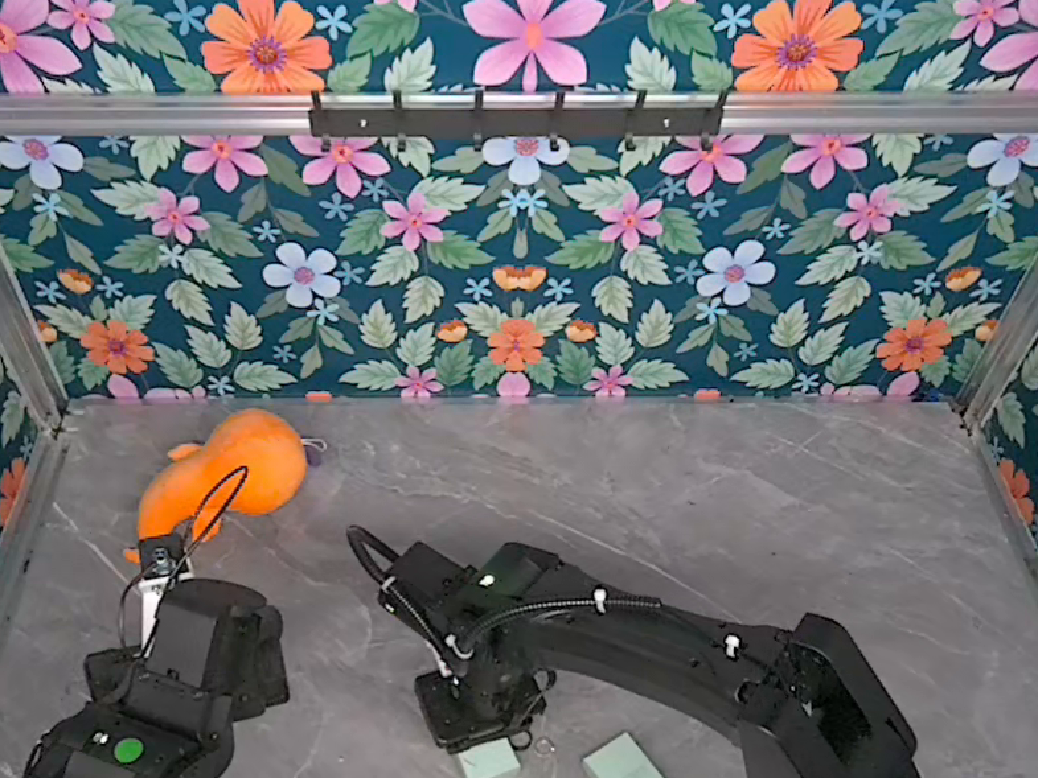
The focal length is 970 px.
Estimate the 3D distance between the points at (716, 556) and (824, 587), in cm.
12.0
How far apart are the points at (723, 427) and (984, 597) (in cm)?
35.2
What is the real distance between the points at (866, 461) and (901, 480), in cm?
4.5
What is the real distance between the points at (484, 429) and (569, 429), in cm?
10.6
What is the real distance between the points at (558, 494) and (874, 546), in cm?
36.1
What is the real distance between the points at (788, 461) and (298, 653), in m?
0.625
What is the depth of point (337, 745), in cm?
94.3
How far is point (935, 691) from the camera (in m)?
0.981
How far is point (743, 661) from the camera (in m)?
0.568
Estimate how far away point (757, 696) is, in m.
0.551
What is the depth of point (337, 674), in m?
0.992
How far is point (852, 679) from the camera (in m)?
0.563
